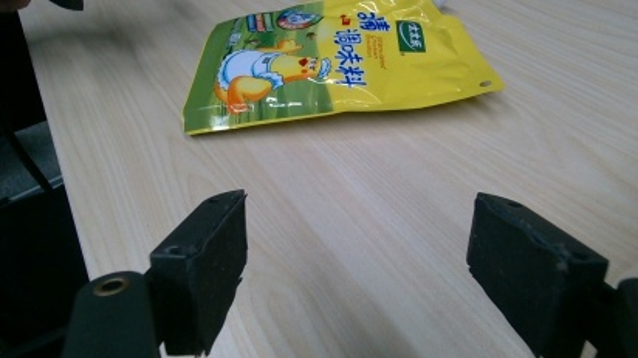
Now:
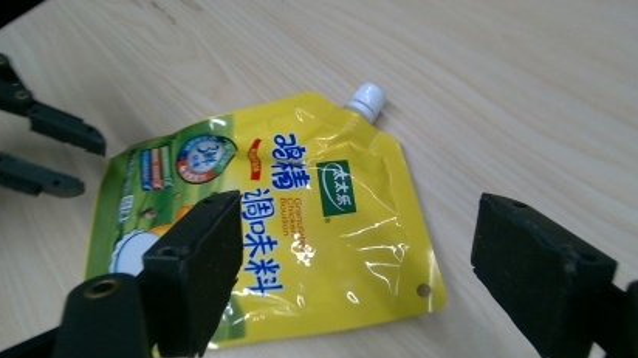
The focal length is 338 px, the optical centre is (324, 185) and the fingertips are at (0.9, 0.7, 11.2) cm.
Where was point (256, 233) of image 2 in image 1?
[346, 51]
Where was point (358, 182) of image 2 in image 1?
[428, 35]
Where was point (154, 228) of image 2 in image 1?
[258, 48]
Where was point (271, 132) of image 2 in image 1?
[355, 10]
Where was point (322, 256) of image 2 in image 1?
[398, 72]
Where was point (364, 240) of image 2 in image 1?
[431, 68]
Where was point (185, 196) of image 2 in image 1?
[284, 35]
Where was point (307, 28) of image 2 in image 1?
out of view
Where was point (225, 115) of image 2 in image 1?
[316, 2]
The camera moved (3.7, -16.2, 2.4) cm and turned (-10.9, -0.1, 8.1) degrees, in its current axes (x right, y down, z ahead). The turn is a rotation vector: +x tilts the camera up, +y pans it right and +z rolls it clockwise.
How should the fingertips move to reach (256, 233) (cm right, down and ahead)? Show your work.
Match in image 1: (346, 51)
Lens distortion: small
Without the rotation = (346, 51) rotated by (10.9, 0.1, -8.1) degrees = (323, -32)
Shift in y = -32 - 233 = -265 px
Pixels from centre = -32 - 185 = -217 px
Depth = (focal length · move down - pixels from centre · move ahead) / shift = (338 · (-16.2) - (-217) · 2.4) / (-265) = (-5475.6 - (-520.8)) / (-265) = -4954.8 / (-265) = 18.7 cm
Right of the camera = (x - centre x) · depth / focal length = (256 - 324) · 18.7 / 338 = -3.8 cm
Down from the camera = (y - centre y) · depth / focal length = (233 - 185) · 18.7 / 338 = 2.7 cm
Offset = (right, down, depth) - fingertips = (-3.8, 2.7, 18.7) - (0.9, 0.7, 11.2) = (-4.7, 2.0, 7.5) cm
If I closed now, would that point be between the fingertips? no
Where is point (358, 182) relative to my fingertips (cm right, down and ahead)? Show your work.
Match in image 1: (428, 35)
Lens distortion: small
Without the rotation = (428, 35) rotated by (10.9, 0.1, -8.1) degrees = (411, -66)
Shift in y = -66 - 182 = -248 px
Pixels from centre = -66 - 185 = -251 px
Depth = (focal length · move down - pixels from centre · move ahead) / shift = (338 · (-16.2) - (-251) · 2.4) / (-248) = (-5475.6 - (-602.4)) / (-248) = -4873.2 / (-248) = 19.6 cm
Right of the camera = (x - centre x) · depth / focal length = (358 - 324) · 19.6 / 338 = 2.0 cm
Down from the camera = (y - centre y) · depth / focal length = (182 - 185) · 19.6 / 338 = -0.2 cm
Offset = (right, down, depth) - fingertips = (2.0, -0.2, 19.6) - (0.9, 0.7, 11.2) = (1.1, -0.9, 8.4) cm
If I closed now, would that point be between the fingertips? no
